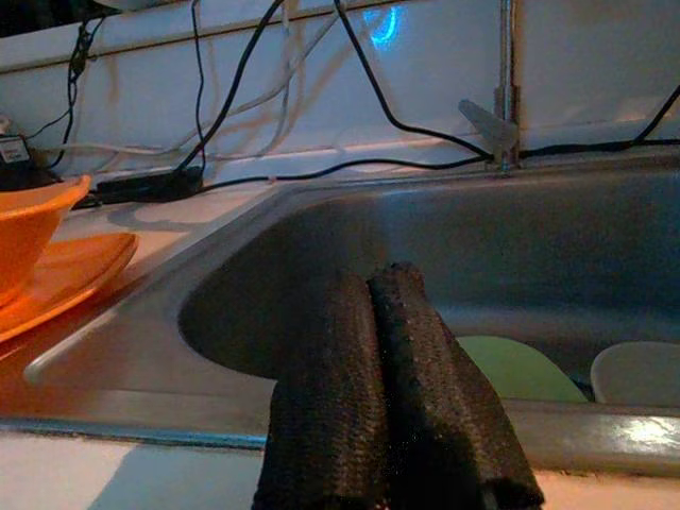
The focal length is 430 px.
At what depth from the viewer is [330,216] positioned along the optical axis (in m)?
0.467

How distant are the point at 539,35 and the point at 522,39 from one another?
0.058 feet

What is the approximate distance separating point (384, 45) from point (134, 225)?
0.350m

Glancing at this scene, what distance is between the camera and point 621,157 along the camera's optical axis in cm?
44.4

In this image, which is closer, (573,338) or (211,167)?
(573,338)

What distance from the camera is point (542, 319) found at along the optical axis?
0.457m

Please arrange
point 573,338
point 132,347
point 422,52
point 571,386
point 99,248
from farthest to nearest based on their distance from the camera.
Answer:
point 422,52 → point 573,338 → point 571,386 → point 99,248 → point 132,347

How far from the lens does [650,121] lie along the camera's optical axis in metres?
0.472

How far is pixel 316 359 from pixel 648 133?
54.9cm

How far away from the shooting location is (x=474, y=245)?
0.465 m

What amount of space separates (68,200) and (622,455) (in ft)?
0.885

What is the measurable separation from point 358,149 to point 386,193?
0.366ft

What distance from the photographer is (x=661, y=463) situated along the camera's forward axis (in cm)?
10.0

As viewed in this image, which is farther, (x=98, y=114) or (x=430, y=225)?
(x=98, y=114)

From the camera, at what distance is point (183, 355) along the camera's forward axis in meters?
0.184

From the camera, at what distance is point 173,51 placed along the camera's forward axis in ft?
1.805

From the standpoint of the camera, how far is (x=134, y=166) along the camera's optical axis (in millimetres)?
631

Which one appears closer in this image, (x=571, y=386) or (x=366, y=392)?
(x=366, y=392)

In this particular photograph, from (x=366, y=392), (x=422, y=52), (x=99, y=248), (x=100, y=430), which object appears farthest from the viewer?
(x=422, y=52)

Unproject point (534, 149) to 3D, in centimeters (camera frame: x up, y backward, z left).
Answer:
(12.1, -50.5, -23.2)

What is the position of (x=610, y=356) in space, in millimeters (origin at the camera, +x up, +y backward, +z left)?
(-83, -330, -211)

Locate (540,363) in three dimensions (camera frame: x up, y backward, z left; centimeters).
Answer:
(-10.7, -39.8, -18.8)

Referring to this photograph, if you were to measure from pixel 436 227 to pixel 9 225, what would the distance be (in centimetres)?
37.7
